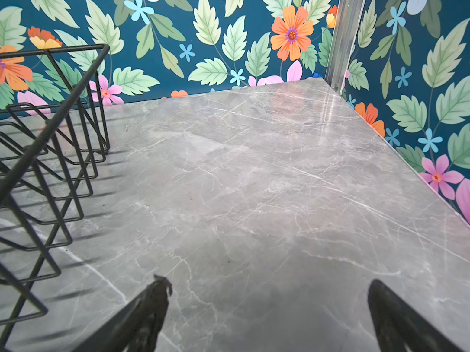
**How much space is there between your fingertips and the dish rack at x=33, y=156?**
14.0 centimeters

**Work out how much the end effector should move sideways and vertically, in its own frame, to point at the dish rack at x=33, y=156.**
left 12.5 centimeters, then up 4.5 centimeters

